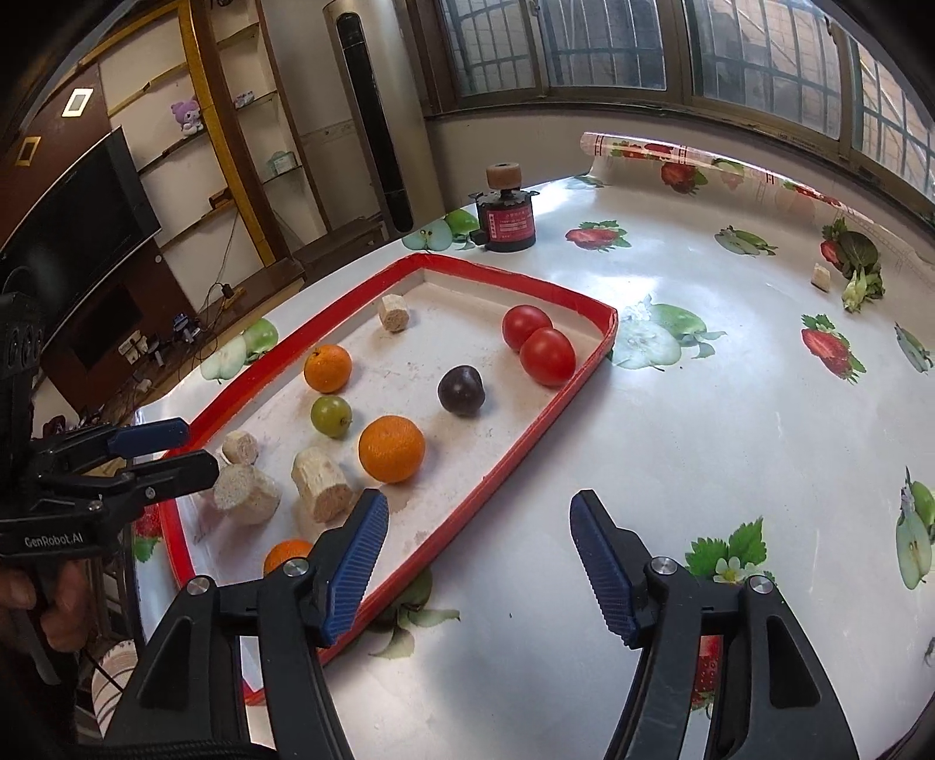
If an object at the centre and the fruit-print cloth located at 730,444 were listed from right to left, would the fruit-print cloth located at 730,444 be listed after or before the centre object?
Before.

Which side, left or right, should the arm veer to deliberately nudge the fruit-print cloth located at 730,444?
Right.

